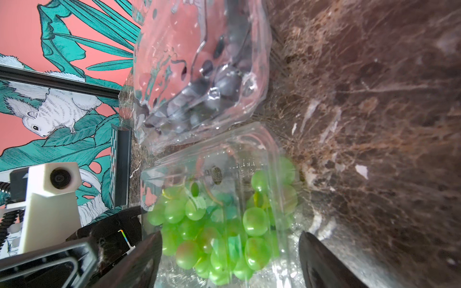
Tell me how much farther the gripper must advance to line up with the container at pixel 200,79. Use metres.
0.029 metres from the fingertips.
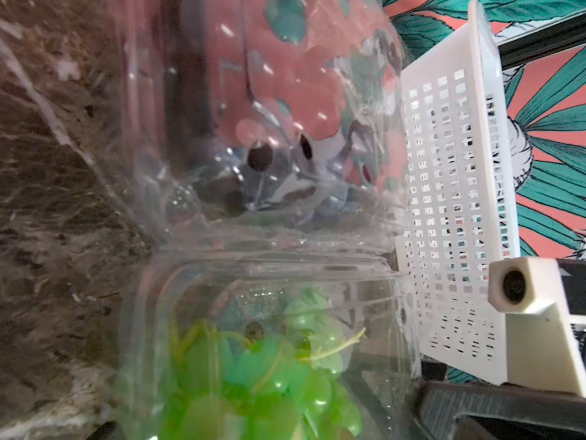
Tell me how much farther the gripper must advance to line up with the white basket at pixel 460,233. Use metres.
0.218 metres from the fingertips.
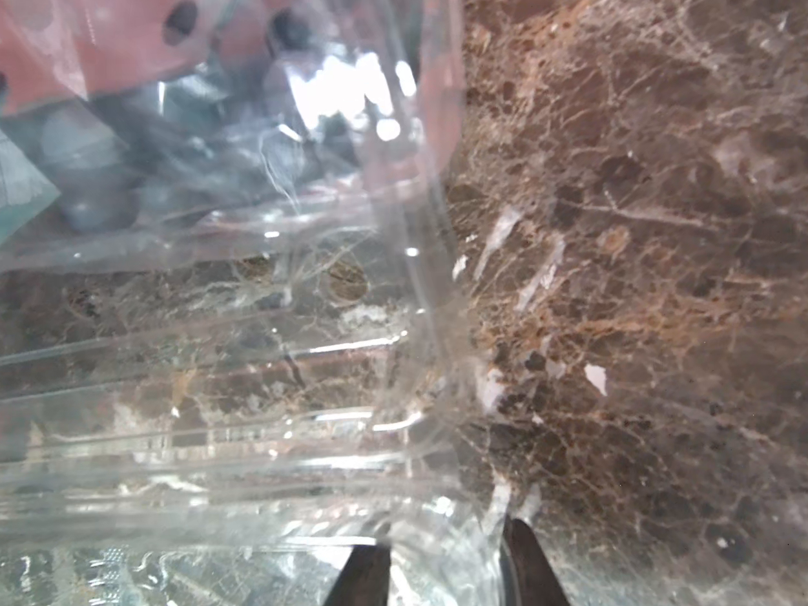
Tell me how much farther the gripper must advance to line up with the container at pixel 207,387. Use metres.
0.067 metres from the fingertips.
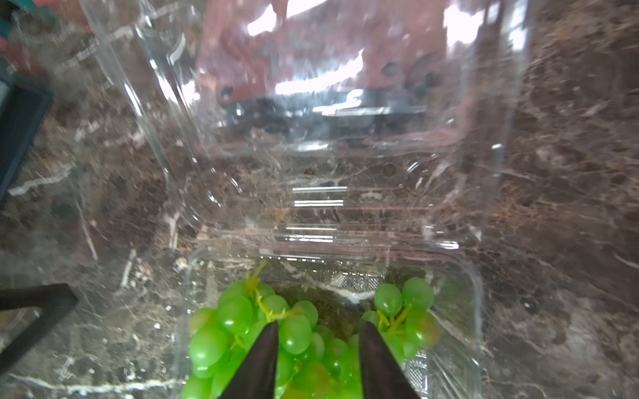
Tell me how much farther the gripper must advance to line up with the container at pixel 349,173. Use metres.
0.115 metres from the fingertips.
